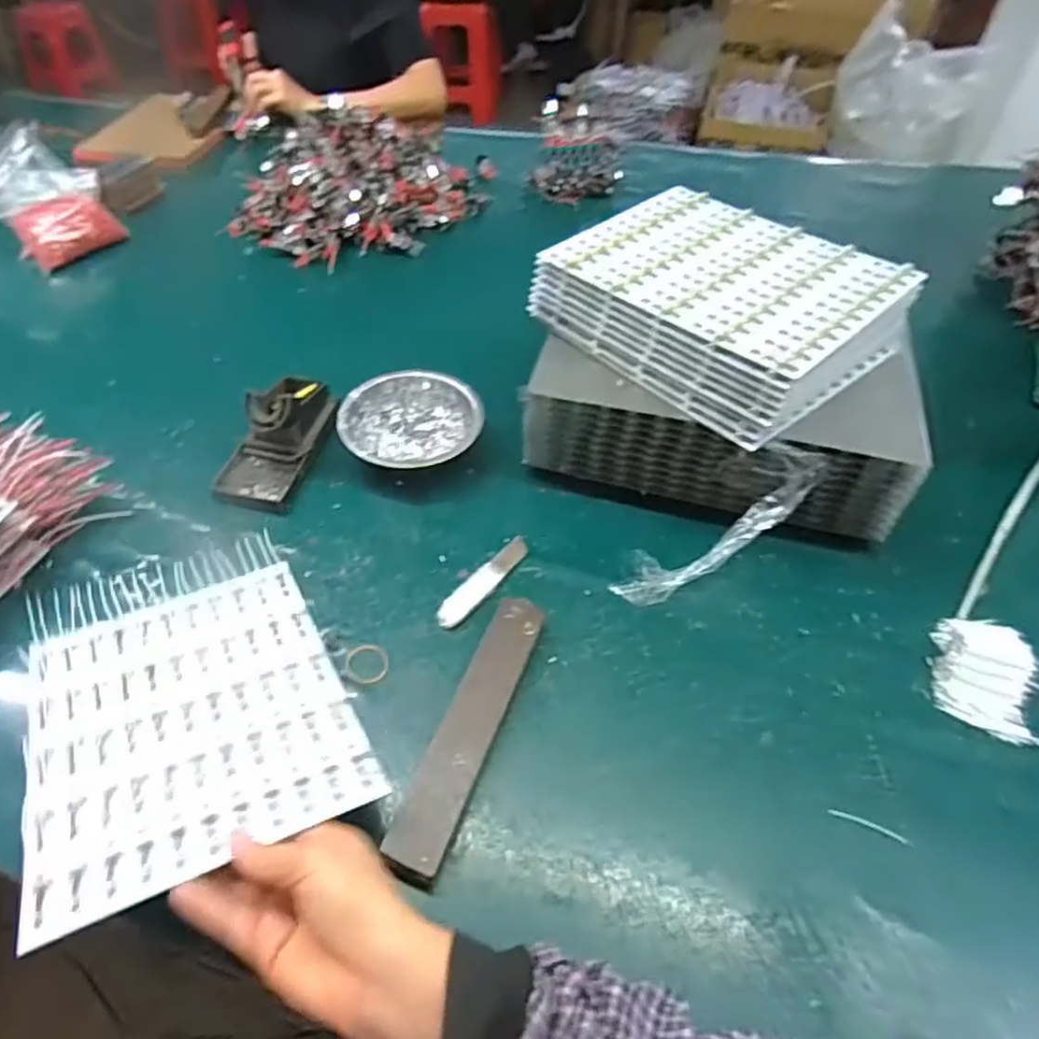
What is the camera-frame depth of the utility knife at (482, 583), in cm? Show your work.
Opposite edges: (438, 625), (525, 541)
Real span across the view ≈ 9.4 cm
Apparent span = √((525 − 438)² + (625 − 541)²) = 121 px
Focal length ≈ 710 px
Depth = focal length × real span / apparent span = 710 × 9.4 / 121 = 55.2 cm
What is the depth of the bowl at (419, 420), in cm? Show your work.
Opposite edges: (336, 420), (485, 420)
Real span across the view ≈ 13.9 cm
Apparent span = 485 − 336 = 149 px
Depth = focal length × real span / apparent span = 710 × 13.9 / 149 = 66.2 cm
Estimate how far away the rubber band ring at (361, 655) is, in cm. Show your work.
Opposite edges: (342, 664), (389, 664)
Real span across the view ≈ 3.4 cm
Apparent span = 389 − 342 = 47 px
Depth = focal length × real span / apparent span = 710 × 3.4 / 47 = 51.4 cm
